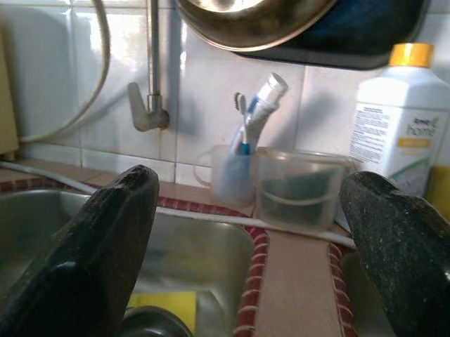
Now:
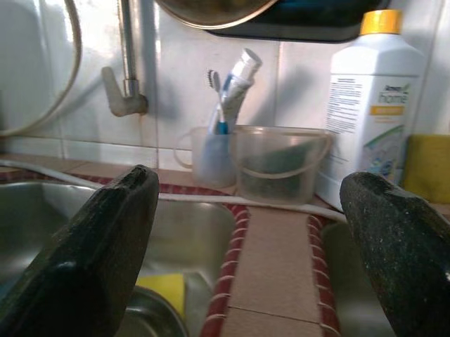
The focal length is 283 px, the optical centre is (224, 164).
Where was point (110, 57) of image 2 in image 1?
[134, 71]
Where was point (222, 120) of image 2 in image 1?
[245, 141]
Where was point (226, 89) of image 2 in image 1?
[251, 112]
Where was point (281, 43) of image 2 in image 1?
[306, 68]
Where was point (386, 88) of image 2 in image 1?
[414, 121]
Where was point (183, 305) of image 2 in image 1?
[195, 324]
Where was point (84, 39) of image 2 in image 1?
[112, 54]
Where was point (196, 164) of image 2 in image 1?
[215, 182]
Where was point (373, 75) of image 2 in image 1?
[402, 108]
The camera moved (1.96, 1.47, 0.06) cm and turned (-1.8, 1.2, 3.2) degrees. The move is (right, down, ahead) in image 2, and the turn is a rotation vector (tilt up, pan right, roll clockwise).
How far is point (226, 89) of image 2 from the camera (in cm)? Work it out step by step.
Same point in image 1: (251, 112)
Lens distortion: small
Without the rotation = (251, 112) rotated by (1.8, -1.2, -3.2) degrees = (242, 102)
Parallax in x = 242 - 226 = 16 px
Pixels from centre = 242 - 224 = 18 px
Depth = (focal length × move right - pixels from centre × move ahead) / parallax = (283 × 1.96 - 18 × 0.06) / 16 = (554.68 - 1.08) / 16 = 553.6 / 16 = 34.6 cm
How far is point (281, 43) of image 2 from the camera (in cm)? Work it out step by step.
Same point in image 1: (306, 68)
Lens distortion: small
Without the rotation = (306, 68) rotated by (1.8, -1.2, -3.2) degrees = (295, 54)
Parallax in x = 295 - 281 = 14 px
Pixels from centre = 295 - 224 = 71 px
Depth = (focal length × move right - pixels from centre × move ahead) / parallax = (283 × 1.96 - 71 × 0.06) / 14 = (554.68 - 4.26) / 14 = 550.42 / 14 = 39.3 cm
